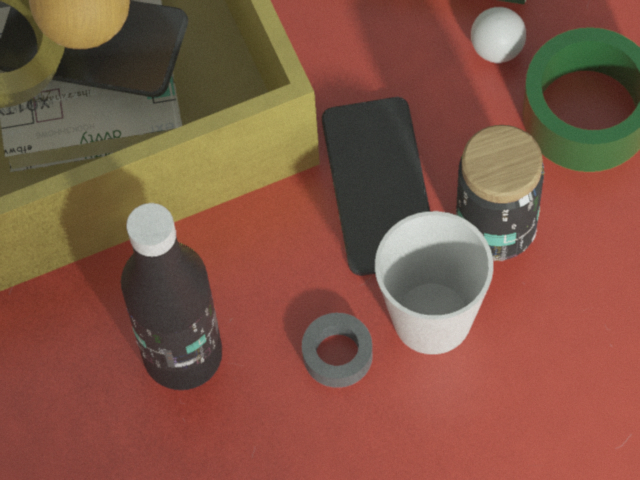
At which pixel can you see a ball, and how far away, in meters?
(498, 34), 1.693 meters

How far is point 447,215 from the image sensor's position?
1568mm

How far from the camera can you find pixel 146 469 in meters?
1.60

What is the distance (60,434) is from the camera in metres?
1.62

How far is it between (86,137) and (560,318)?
0.38 metres

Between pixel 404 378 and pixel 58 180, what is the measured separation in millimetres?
293

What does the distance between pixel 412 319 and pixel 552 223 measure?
0.590ft

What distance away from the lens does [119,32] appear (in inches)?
65.93

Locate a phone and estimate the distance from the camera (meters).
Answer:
(373, 173), 1.684 meters

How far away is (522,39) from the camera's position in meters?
1.70

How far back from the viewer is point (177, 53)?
5.443 feet

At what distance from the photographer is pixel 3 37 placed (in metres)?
1.71

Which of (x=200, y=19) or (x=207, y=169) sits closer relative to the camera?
(x=207, y=169)

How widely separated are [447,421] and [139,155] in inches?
11.65

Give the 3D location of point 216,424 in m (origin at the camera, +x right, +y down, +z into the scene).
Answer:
(-0.076, 0.135, 1.615)

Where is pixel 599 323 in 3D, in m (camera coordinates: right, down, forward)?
(0.207, 0.062, 1.637)

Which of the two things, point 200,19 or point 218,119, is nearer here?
point 218,119

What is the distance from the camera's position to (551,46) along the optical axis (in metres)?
1.68
